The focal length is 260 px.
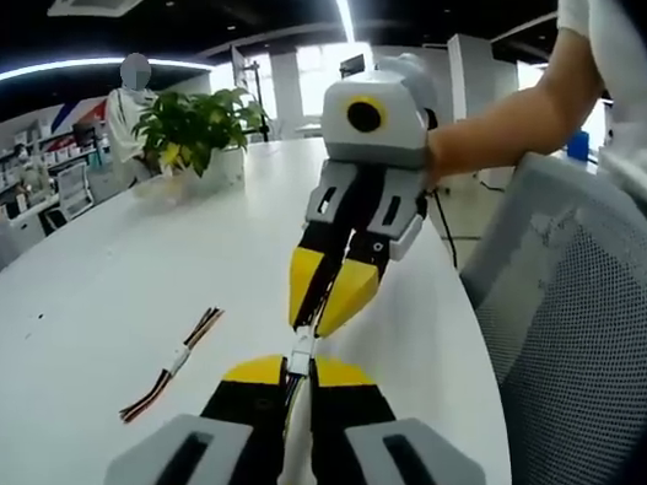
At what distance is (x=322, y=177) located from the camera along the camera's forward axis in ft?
0.640

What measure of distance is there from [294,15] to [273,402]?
5007 mm

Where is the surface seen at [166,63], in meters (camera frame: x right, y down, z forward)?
(-2.984, -3.518, 3.466)

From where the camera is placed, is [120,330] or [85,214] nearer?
[120,330]

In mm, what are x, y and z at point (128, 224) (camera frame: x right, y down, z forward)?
(-504, -46, 536)

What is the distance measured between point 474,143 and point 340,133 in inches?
6.96

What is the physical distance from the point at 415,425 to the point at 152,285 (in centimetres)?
36.0

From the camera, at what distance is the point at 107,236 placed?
0.477m

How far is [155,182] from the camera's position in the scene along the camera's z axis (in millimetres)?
612

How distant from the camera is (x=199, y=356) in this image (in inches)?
7.99

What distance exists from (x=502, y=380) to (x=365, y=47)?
18.765 ft

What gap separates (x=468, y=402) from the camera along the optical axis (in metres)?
0.148

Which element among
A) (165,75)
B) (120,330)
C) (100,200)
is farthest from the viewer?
(165,75)

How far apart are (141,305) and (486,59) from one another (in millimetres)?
5430

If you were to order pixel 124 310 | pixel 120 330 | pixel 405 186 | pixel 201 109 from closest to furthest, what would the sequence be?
pixel 405 186 → pixel 120 330 → pixel 124 310 → pixel 201 109

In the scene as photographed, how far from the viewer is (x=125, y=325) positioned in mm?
229

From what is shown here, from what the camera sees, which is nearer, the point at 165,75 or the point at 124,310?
the point at 124,310

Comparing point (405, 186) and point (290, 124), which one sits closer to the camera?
point (405, 186)

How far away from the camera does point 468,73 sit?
3298 mm

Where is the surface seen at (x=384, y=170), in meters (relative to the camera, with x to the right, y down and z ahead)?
(0.047, -0.054, 0.186)

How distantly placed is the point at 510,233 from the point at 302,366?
259 millimetres

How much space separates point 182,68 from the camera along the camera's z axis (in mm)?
4079

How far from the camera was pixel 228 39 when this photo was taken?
12.062ft
